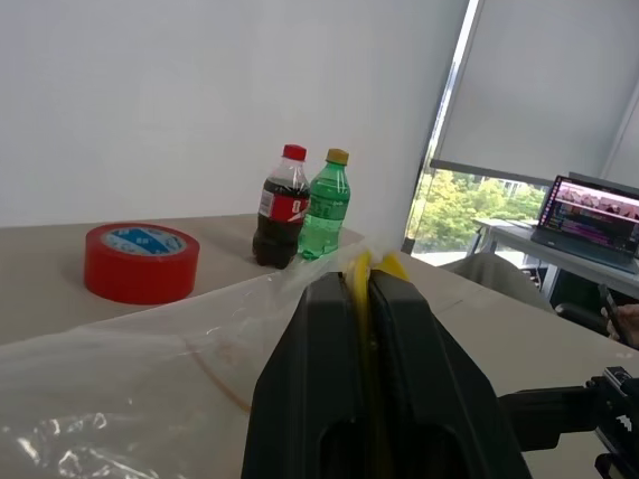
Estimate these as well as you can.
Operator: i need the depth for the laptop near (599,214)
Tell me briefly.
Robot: From the lens, the laptop near (599,214) is about 1.321 m away.
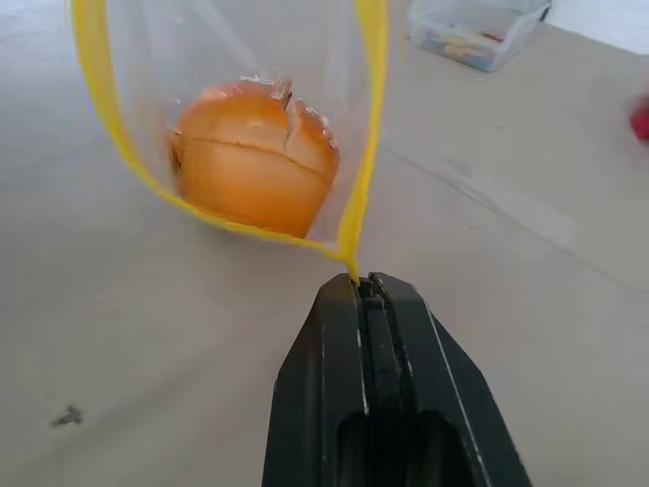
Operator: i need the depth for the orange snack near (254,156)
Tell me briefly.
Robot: From the lens, the orange snack near (254,156) is about 0.132 m away.
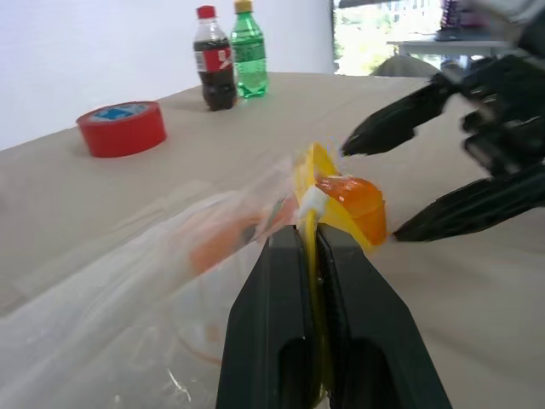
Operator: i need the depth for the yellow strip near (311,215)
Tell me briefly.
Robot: From the lens, the yellow strip near (311,215) is about 0.095 m away.
